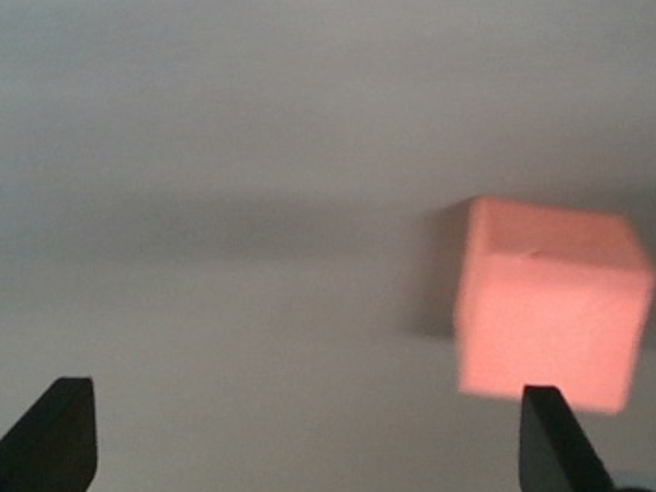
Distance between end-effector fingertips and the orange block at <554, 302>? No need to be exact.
5 in.
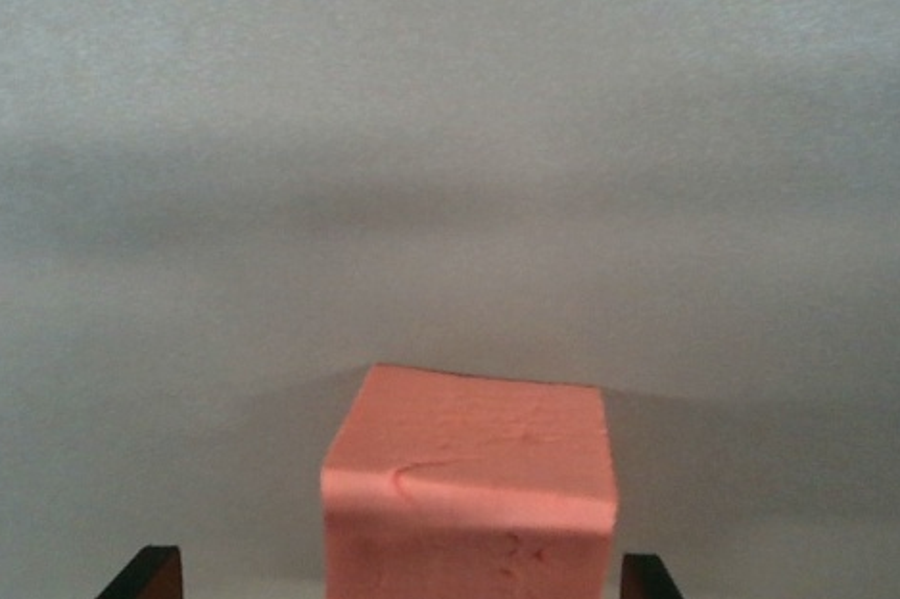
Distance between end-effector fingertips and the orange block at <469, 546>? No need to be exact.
1 in.
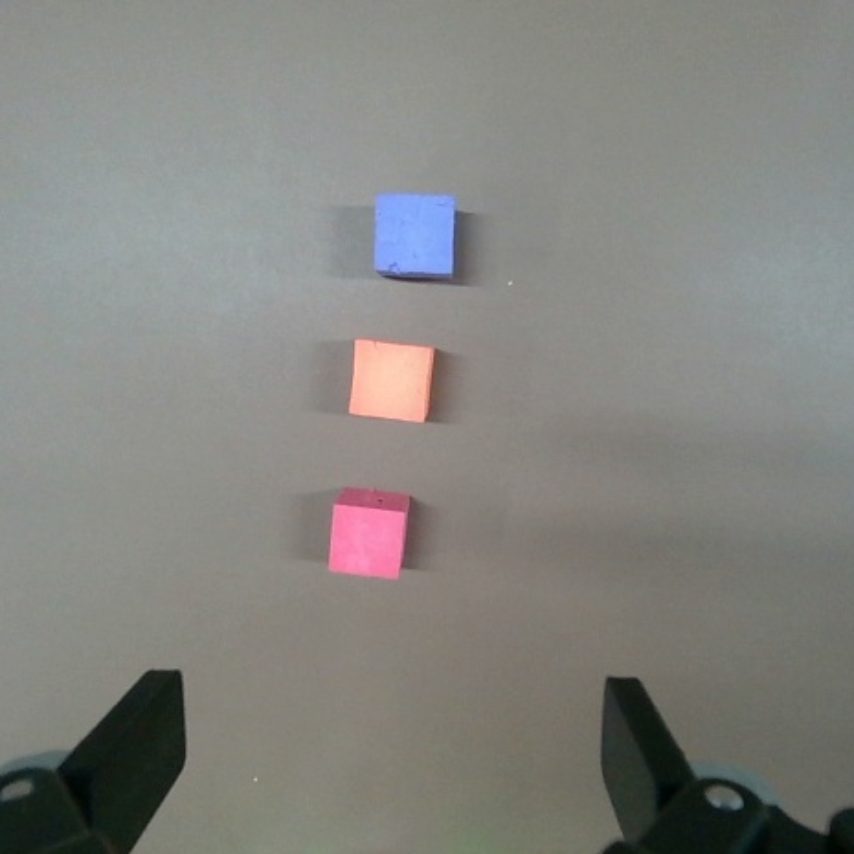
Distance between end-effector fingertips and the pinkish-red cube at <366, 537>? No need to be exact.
17 in.
